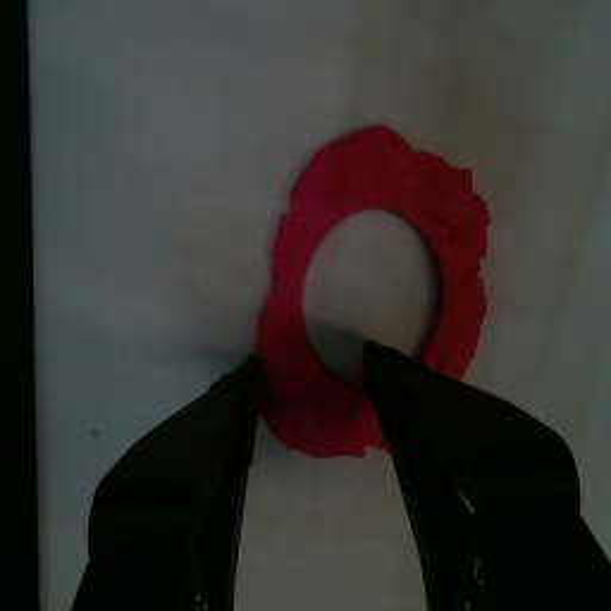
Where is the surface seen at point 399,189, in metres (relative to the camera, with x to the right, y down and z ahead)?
(0.034, -0.033, 0.137)

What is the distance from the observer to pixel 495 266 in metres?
0.151

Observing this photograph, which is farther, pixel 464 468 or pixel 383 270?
pixel 383 270

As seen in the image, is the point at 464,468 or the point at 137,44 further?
the point at 137,44

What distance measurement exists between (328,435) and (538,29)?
0.139 m

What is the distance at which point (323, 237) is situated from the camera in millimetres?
138

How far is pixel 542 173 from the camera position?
146mm

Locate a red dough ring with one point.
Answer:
(395,251)

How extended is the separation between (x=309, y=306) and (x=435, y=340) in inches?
2.08

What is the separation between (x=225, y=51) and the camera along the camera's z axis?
0.126m

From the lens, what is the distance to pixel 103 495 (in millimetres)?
71

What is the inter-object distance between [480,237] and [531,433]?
7.9 centimetres

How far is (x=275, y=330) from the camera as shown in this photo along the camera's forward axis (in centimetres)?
14.3

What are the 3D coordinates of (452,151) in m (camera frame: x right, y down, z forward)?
(0.055, -0.045, 0.140)

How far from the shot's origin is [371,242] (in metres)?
0.143

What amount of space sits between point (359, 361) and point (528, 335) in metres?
0.075

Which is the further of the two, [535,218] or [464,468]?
[535,218]

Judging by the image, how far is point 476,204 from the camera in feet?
0.462
